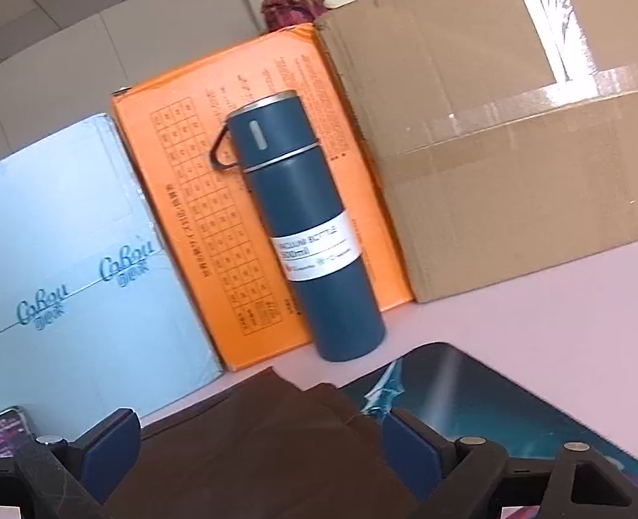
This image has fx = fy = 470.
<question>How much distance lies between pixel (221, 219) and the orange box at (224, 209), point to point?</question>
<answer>Around 9 mm.</answer>
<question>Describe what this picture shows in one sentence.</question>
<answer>A dark blue vacuum bottle with a white label stands on a pale surface in front of blue, orange and brown boxes, with brown fabric and a dark teal mat nearer the gripper.</answer>
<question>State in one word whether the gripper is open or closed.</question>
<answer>Open</answer>
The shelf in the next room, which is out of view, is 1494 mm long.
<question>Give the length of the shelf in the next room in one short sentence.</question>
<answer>The shelf in the next room is 1494 mm long.</answer>
